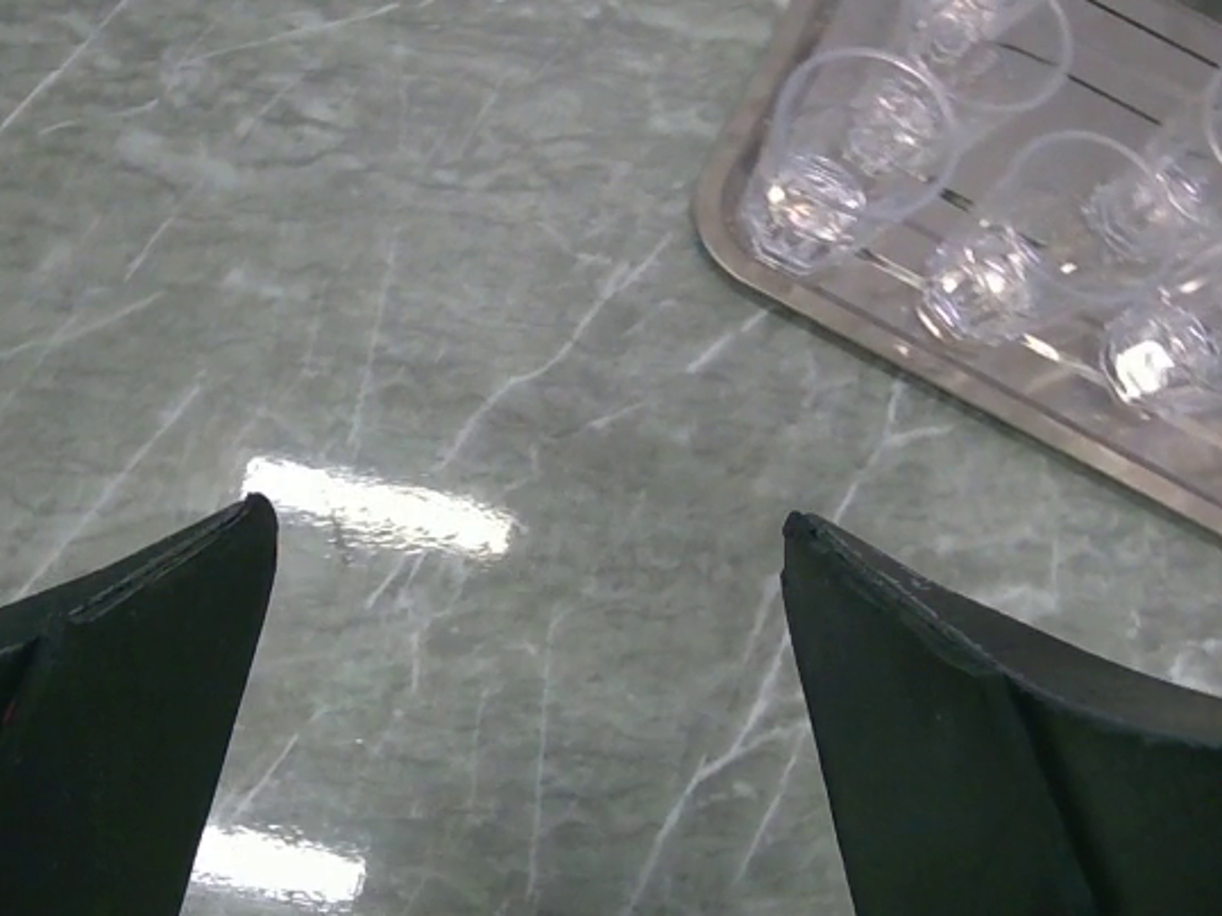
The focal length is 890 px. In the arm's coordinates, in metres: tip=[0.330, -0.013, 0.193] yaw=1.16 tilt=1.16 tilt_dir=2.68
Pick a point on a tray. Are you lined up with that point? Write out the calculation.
Tray: pixel (1166, 14)
Spot straight below the gripper: (485, 604)
Gap right in the image ≈ 0.308 m
Gap up in the image ≈ 0.276 m
Image right, in the arm's axes = (cos(yaw), sin(yaw)) = (cos(1.16), sin(1.16)) = (0.399, 0.917)
Image up, in the arm's axes = (-sin(yaw), cos(yaw)) = (-0.917, 0.399)
Move = gap right × image right + gap up × image up = 0.308 × (0.399, 0.917) + 0.276 × (-0.917, 0.399) = (-0.130, 0.393) m
New position = tip + move = (0.330, -0.013) + (-0.130, 0.393) = (0.200, 0.380) m
Distance to move = √((-0.130)² + 0.393²) = 0.414 m
Lined up (within 0.02 m)? 0.414 ≥ 0.02, so no
